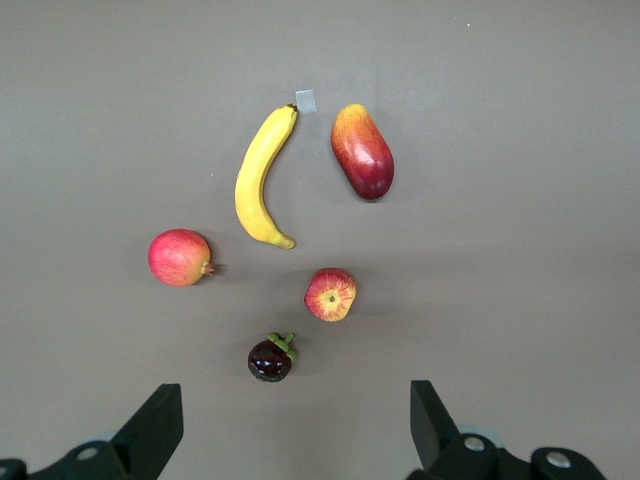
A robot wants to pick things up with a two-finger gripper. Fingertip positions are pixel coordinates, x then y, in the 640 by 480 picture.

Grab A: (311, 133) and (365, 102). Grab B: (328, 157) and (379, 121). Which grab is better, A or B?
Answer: B

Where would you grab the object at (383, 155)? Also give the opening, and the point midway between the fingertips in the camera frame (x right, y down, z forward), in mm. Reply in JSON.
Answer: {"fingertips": [[333, 169], [391, 137]], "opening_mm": 83, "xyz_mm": [50, -116, 498]}

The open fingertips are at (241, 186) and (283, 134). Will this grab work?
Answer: No

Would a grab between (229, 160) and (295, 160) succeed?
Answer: Yes

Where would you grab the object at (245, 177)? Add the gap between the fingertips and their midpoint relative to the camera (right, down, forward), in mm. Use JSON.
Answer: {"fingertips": [[233, 177], [275, 178]], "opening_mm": 58, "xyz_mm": [-93, -90, 526]}

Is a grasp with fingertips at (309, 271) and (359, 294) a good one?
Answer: Yes

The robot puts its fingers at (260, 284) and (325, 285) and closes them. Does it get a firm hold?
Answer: No

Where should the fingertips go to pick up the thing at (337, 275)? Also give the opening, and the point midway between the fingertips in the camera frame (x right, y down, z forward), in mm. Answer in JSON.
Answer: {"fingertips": [[298, 288], [363, 293]], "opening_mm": 87, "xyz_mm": [10, 63, 523]}

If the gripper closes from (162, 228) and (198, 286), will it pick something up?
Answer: Yes

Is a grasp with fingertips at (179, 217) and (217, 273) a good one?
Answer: No

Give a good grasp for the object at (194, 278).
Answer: [[163, 227], [197, 286]]

